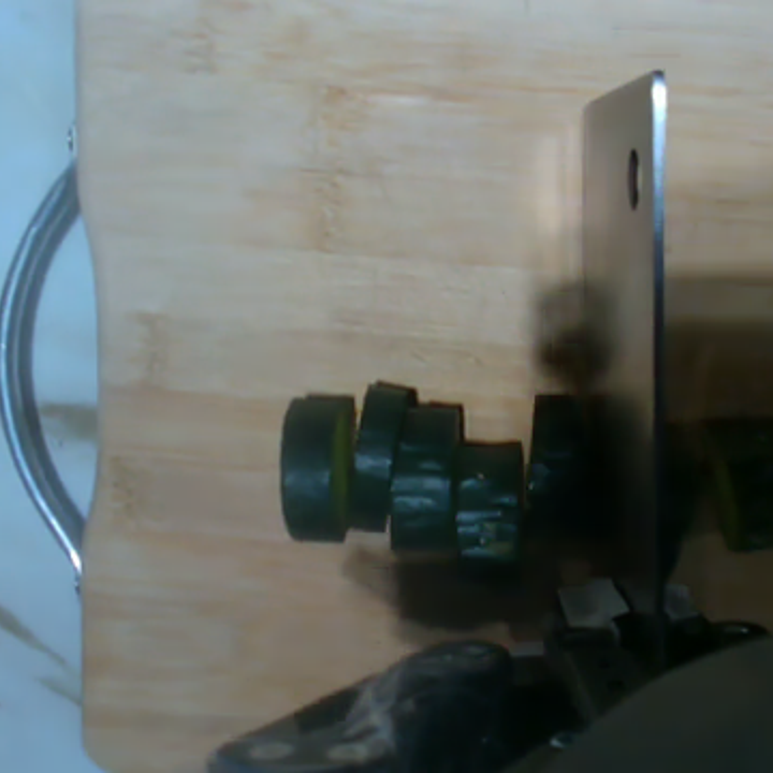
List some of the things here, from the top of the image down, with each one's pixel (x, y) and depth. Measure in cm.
green cucumber: [385, 404], 23.7 cm
green cucumber: [318, 432], 23.0 cm
green cucumber: [430, 439], 23.1 cm
green cucumber: [490, 477], 22.6 cm

